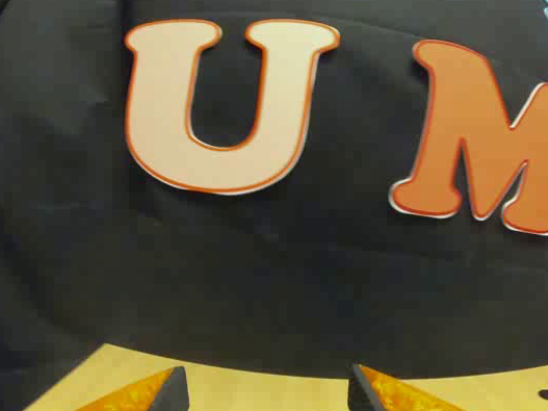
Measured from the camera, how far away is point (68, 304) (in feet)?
1.796

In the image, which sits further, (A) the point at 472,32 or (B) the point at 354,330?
(B) the point at 354,330

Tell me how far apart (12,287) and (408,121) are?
0.760 meters

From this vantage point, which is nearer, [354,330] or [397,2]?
[397,2]

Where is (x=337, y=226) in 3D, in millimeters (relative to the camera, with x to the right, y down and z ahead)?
(97, 35, 500)

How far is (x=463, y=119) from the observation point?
0.424 metres

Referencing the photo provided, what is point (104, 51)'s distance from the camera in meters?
0.520

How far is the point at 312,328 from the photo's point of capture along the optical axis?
0.552m

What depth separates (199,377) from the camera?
0.553m

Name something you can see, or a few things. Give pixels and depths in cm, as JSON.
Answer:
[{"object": "wooden table", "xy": [520, 408], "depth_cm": 38.8}]

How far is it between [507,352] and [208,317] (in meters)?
0.607

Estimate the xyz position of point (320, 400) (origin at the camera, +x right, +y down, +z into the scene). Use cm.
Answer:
(8.5, 38.9, 49.3)

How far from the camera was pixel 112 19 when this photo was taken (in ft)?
1.686

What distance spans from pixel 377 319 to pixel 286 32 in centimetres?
54.9

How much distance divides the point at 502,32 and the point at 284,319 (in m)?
0.690

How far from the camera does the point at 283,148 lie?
1.562 ft

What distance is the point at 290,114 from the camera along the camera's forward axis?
1.512ft
